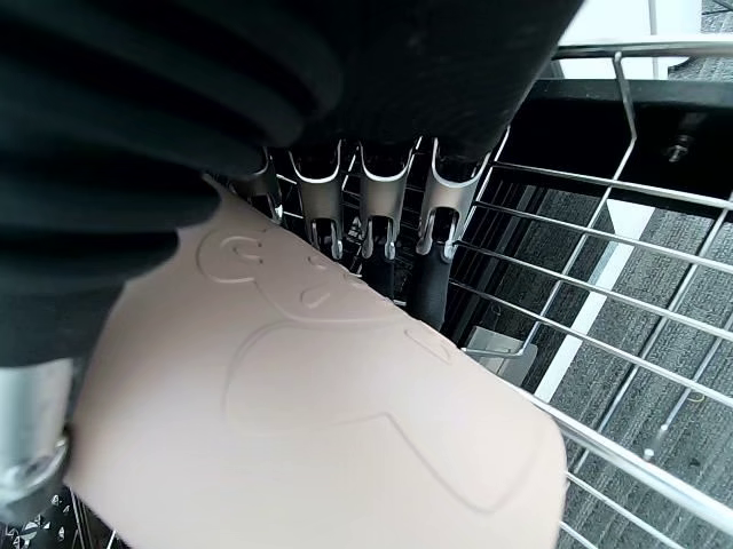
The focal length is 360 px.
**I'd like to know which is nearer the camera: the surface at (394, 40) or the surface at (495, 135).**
The surface at (394, 40)

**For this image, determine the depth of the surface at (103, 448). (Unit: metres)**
0.069 meters

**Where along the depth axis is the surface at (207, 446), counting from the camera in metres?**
0.068 meters

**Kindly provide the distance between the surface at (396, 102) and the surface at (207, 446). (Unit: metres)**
0.073 meters

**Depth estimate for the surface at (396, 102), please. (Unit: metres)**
0.065 meters

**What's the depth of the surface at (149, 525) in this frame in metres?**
0.065 meters

